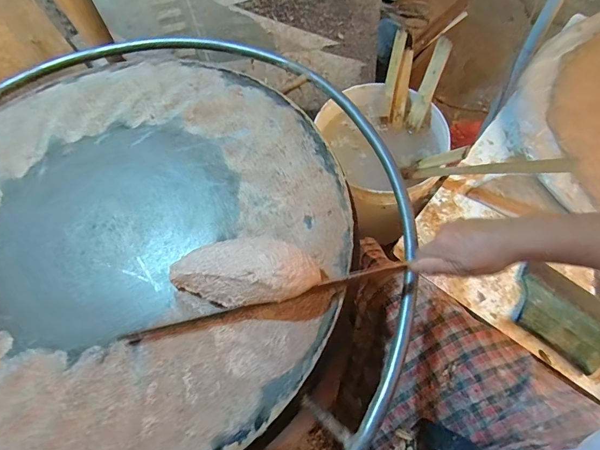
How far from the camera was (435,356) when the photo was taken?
1.600 ft

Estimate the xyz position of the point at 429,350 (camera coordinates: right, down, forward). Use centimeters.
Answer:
(17.8, 17.2, 49.1)

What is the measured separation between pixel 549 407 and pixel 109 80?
2.640 ft

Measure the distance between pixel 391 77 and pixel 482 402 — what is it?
646 millimetres

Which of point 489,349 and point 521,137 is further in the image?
point 521,137

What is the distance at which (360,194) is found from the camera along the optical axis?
0.729m

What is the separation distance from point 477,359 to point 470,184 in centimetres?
36.2

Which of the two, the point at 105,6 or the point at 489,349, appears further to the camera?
the point at 105,6

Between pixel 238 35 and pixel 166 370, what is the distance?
748 millimetres

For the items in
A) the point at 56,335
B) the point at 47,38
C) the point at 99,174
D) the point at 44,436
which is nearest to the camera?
the point at 44,436

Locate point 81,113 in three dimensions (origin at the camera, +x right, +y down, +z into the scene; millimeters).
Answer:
(-346, -177, 607)

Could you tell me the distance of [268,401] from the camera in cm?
39.6

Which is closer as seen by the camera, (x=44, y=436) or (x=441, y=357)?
(x=44, y=436)

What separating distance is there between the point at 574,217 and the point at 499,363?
0.230 m

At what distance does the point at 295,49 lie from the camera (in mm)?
890

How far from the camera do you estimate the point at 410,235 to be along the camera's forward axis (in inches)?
19.52

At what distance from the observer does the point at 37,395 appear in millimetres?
422

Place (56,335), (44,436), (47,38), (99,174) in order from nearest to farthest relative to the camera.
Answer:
(44,436)
(56,335)
(99,174)
(47,38)

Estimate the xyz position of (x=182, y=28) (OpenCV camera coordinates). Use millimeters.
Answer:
(-260, -435, 840)

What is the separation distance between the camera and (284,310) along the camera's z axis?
0.436m

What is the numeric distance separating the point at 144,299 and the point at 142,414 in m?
0.128

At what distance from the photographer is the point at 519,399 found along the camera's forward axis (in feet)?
1.451

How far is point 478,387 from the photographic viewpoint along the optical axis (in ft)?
1.516
